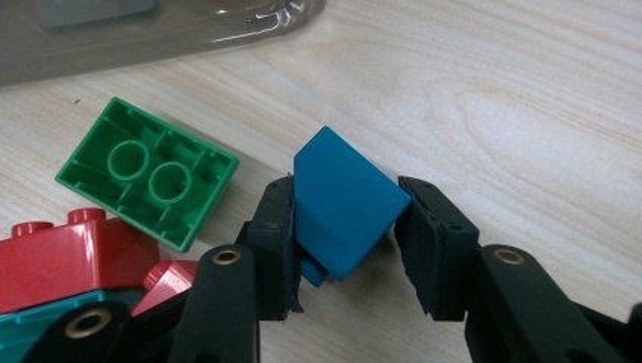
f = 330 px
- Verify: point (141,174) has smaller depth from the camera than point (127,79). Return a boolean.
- True
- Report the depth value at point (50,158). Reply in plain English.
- Relative to the camera, point (50,158) sits at a depth of 12.9 centimetres.
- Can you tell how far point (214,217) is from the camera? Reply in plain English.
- In this image, the depth of point (214,217) is roughly 12.0 centimetres.
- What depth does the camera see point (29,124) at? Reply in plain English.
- The range from the camera to point (29,124) is 13.2 centimetres.
